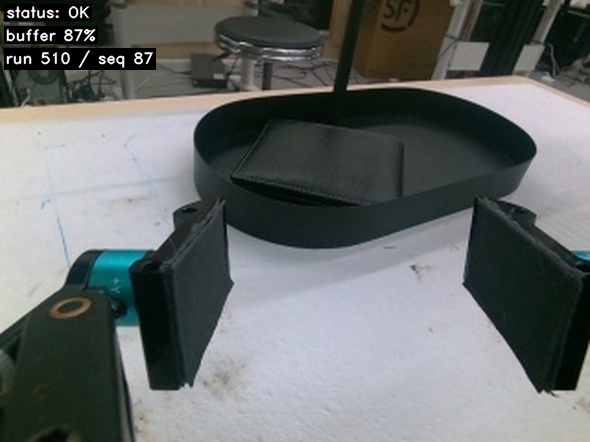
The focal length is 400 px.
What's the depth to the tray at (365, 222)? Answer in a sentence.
The camera sees the tray at (365, 222) at a depth of 9in.
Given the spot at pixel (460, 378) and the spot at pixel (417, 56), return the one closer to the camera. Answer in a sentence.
In the depth comparison of the spot at pixel (460, 378) and the spot at pixel (417, 56), the closer one is the spot at pixel (460, 378).
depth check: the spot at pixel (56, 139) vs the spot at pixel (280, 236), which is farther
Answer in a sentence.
Of the two, the spot at pixel (56, 139) and the spot at pixel (280, 236), the farther is the spot at pixel (56, 139).
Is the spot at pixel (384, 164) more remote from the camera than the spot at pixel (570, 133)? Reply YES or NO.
NO
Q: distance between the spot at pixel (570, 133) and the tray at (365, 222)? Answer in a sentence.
The distance separating the spot at pixel (570, 133) and the tray at (365, 222) is roughly 15in.
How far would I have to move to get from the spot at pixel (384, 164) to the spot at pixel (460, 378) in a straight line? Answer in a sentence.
The estimated distance from the spot at pixel (460, 378) to the spot at pixel (384, 164) is 6in.
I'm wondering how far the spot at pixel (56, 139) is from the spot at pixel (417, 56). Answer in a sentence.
Measured in 3D, the distance from the spot at pixel (417, 56) to the spot at pixel (56, 139) is 102in.
